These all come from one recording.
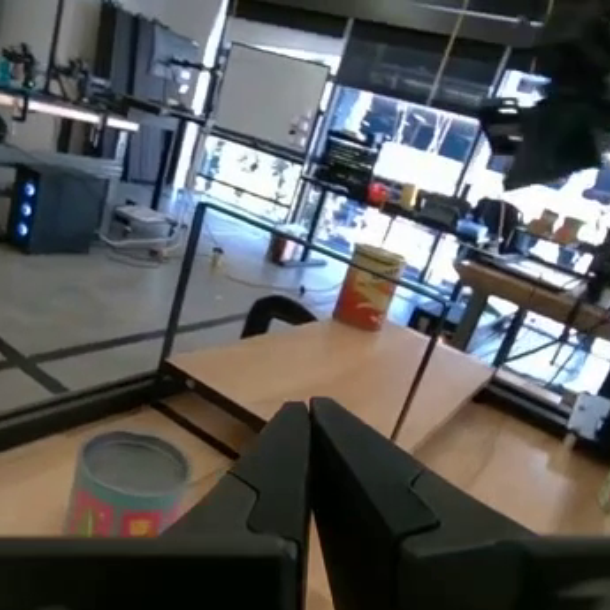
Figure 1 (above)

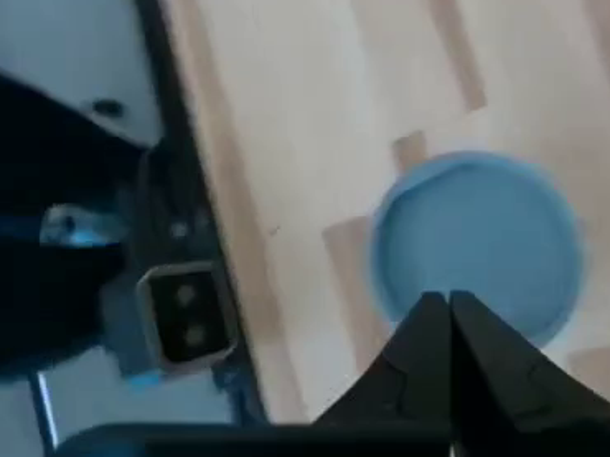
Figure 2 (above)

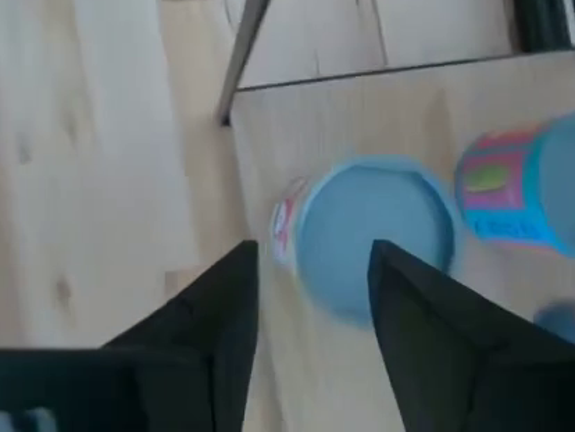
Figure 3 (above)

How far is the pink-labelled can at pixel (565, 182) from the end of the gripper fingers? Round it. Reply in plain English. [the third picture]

Approximately 13 cm.

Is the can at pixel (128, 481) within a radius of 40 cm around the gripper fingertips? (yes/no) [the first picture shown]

yes

